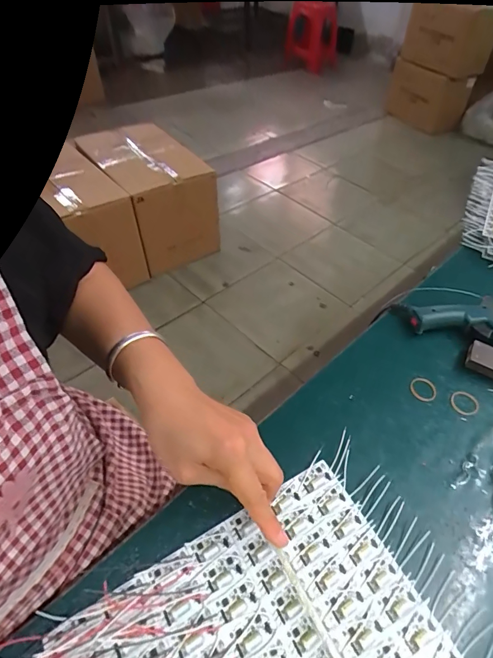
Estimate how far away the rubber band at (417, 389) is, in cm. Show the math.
Opposite edges: (409, 389), (436, 389)
Physical size: about 3.1 cm
Size in the image = 436 - 409 = 27 px
Focal length: about 400 px
Distance = focal length * physical size / size in the image = 400 * 3.1 / 27 = 45.9 cm
